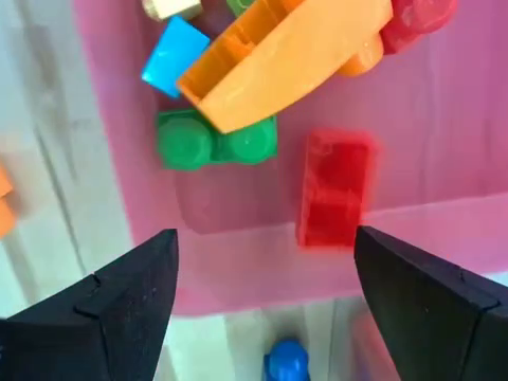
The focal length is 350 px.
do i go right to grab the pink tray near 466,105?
Yep
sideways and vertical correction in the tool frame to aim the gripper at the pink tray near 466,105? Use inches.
Right by 4.9 in and up by 1.2 in
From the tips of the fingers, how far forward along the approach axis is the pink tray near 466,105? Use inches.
4.6 in
